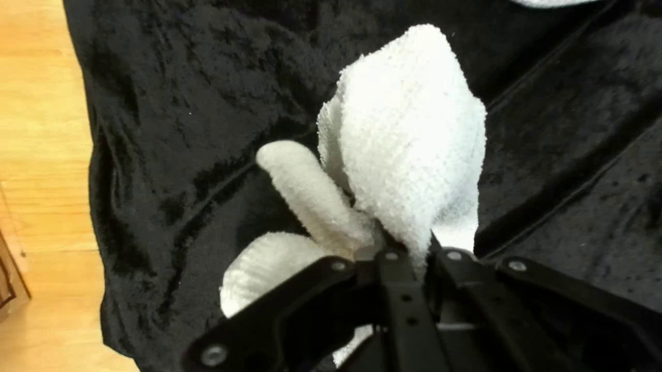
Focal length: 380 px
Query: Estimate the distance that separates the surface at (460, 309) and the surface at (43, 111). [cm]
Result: Just about 31.4cm.
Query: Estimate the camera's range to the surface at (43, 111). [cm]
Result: 27.8cm from the camera.
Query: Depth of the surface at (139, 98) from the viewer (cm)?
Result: Roughly 27.6cm.
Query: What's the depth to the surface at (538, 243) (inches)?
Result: Somewhere near 13.0in.
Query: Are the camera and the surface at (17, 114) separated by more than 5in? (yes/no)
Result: yes
